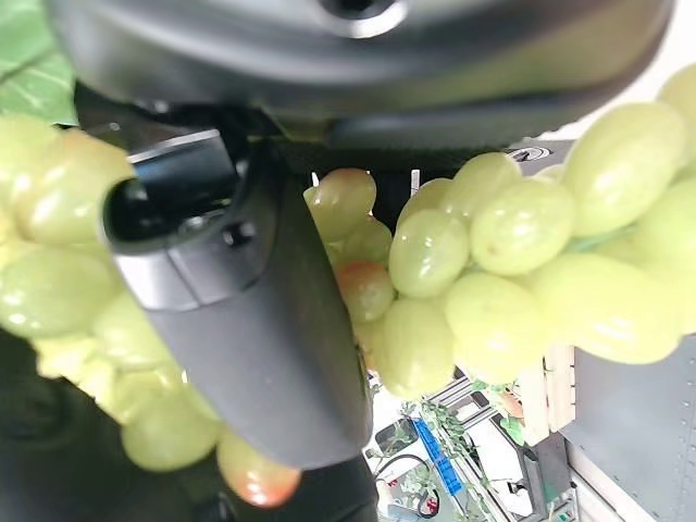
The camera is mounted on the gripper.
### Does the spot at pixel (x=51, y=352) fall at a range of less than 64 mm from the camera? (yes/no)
no

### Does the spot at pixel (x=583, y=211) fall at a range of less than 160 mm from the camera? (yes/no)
yes

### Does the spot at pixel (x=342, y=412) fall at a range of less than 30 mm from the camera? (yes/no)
no

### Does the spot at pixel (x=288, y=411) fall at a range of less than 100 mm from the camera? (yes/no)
yes

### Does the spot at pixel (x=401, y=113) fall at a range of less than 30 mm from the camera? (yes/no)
no

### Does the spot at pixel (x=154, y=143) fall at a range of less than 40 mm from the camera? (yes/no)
no

